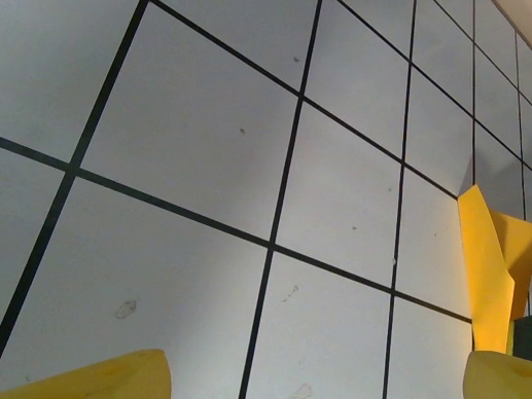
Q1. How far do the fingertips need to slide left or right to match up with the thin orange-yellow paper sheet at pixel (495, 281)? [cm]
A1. 13.7 cm to the right.

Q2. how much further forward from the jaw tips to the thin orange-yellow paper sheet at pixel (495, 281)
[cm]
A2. 18.4 cm.

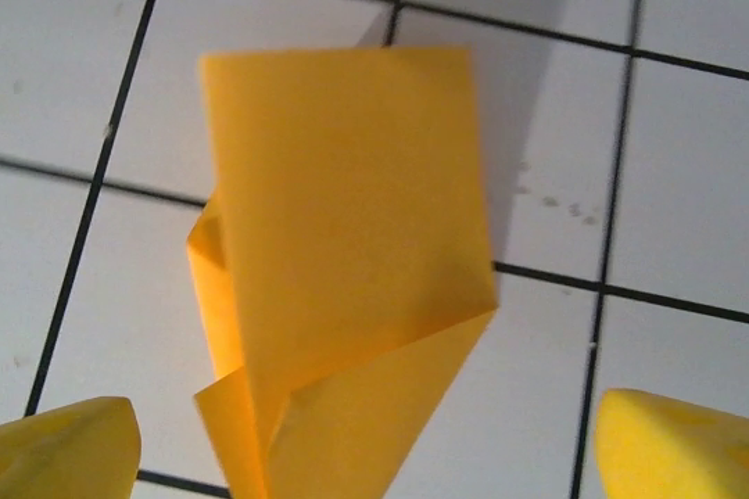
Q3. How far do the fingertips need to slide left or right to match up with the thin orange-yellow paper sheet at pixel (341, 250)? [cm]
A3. 0.6 cm to the left.

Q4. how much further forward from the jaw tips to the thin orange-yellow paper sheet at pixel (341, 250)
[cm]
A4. 8.8 cm.

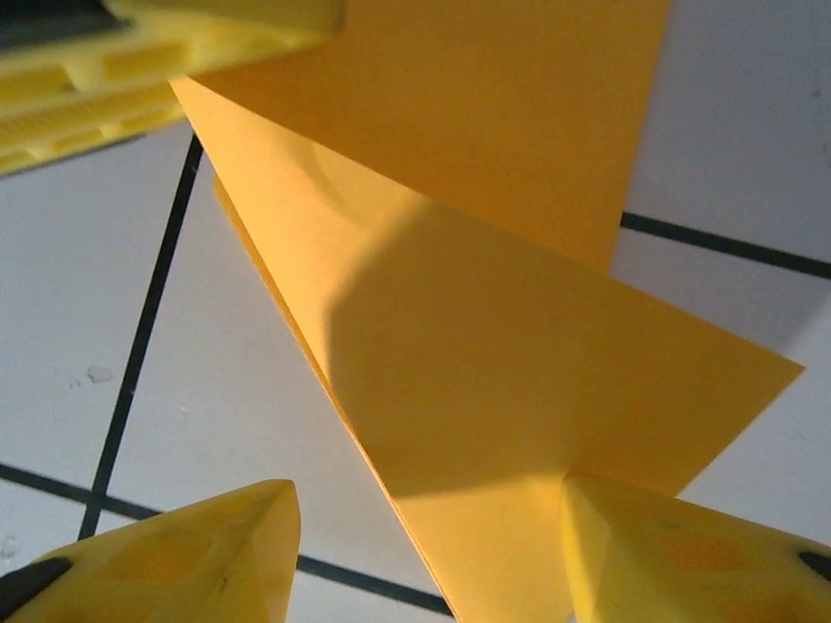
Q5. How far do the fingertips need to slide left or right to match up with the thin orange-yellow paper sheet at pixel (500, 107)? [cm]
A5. 1.8 cm to the right.

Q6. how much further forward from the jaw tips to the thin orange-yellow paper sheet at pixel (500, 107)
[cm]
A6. 6.4 cm.

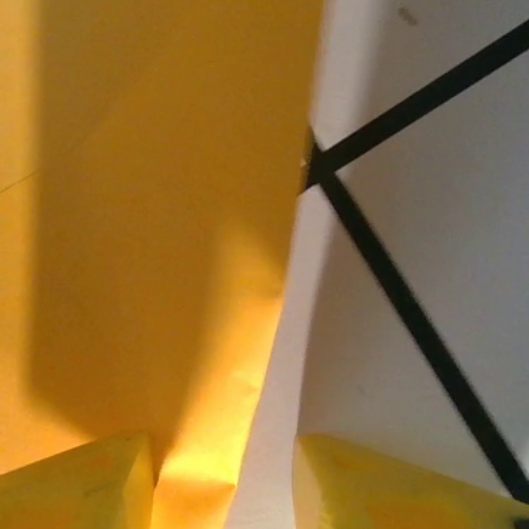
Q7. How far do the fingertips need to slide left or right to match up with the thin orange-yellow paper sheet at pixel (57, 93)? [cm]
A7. 2.8 cm to the left.

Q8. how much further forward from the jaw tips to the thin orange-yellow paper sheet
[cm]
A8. 2.8 cm.

